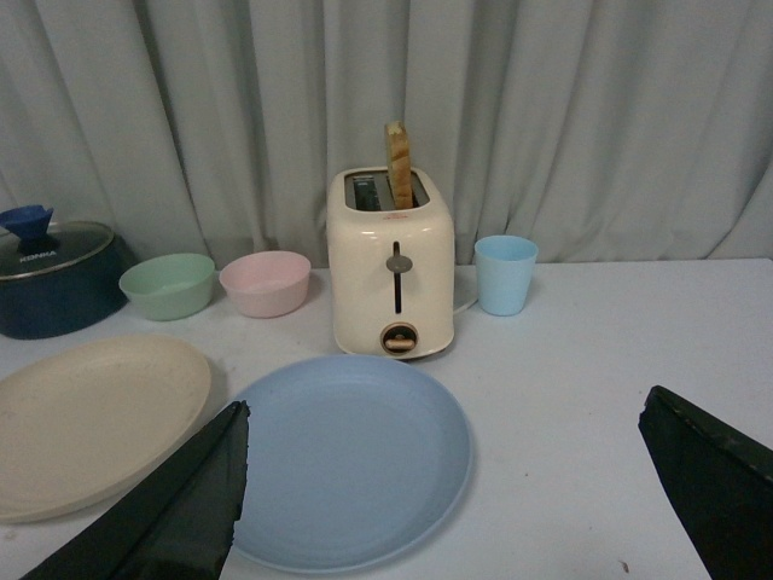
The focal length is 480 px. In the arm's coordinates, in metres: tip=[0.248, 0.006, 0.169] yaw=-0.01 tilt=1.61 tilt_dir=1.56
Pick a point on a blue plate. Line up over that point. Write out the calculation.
Blue plate: pixel (350, 458)
Going straight down, the gripper lands: below the image
Error right in the image ≈ -0.047 m
Error up in the image ≈ 0.229 m
Image right, in the arm's axes = (cos(yaw), sin(yaw)) = (cos(-0.01), sin(-0.01)) = (1.000, -0.010)
Image up, in the arm's axes = (-sin(yaw), cos(yaw)) = (0.010, 1.000)
Move = error right · image right + error up · image up = -0.047 · (1.000, -0.010) + 0.229 · (0.010, 1.000) = (-0.045, 0.229) m
Goal = tip + move = (0.248, 0.006) + (-0.045, 0.229) = (0.203, 0.235) m
Distance to move = √((-0.045)² + 0.229²) = 0.233 m
Already lined up (within 0.02 m)? 0.233 ≥ 0.02, so no
